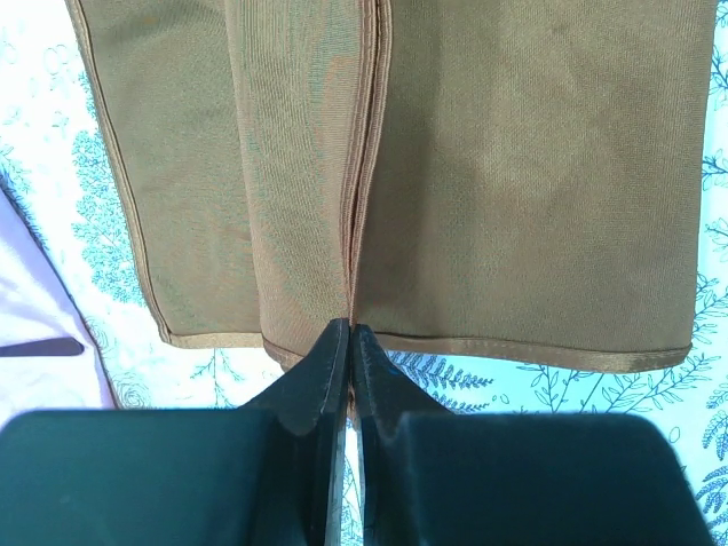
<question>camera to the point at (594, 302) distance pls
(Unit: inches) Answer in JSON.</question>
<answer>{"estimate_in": 6.6}</answer>
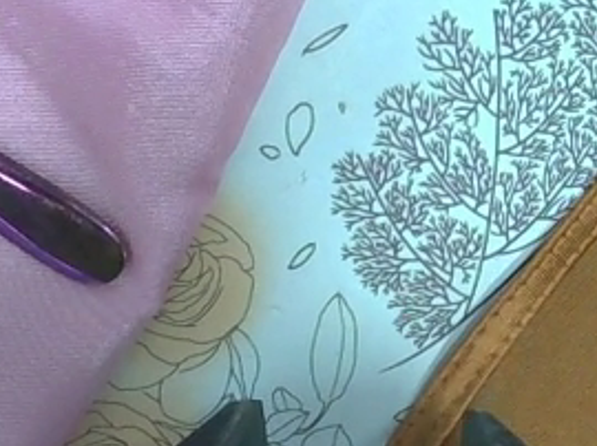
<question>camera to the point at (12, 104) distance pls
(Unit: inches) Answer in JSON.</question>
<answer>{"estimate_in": 5.5}</answer>
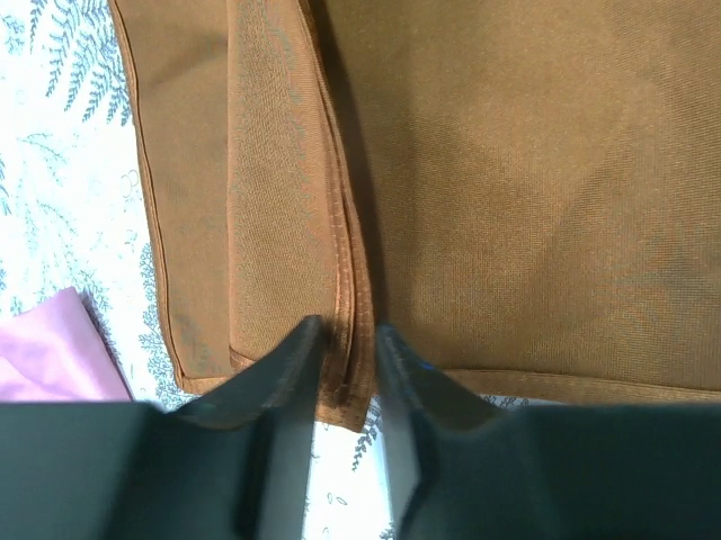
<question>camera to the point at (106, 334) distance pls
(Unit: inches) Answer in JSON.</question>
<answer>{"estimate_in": 9.5}</answer>
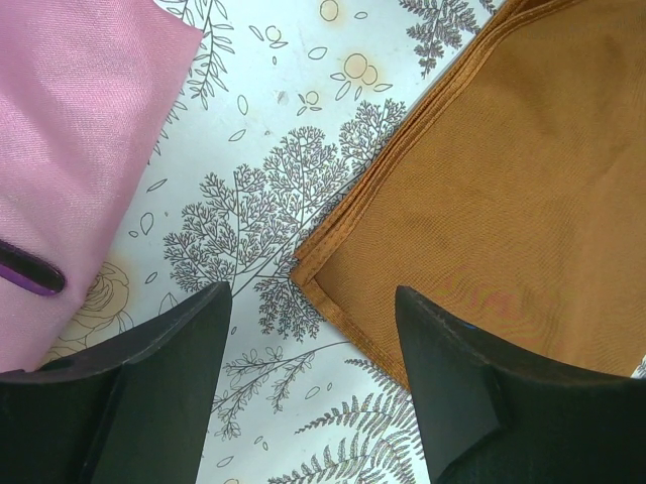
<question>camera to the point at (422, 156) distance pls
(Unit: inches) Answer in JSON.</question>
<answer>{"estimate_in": 7.4}</answer>
